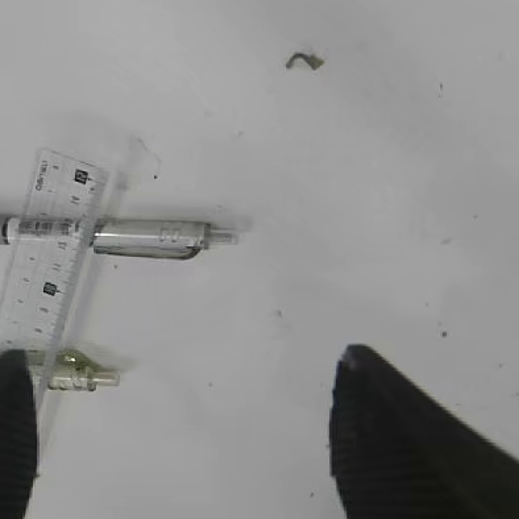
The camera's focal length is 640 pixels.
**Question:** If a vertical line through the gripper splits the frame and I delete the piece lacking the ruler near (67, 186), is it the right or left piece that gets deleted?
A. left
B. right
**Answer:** B. right

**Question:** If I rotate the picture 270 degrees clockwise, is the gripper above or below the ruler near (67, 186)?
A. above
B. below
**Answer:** A. above

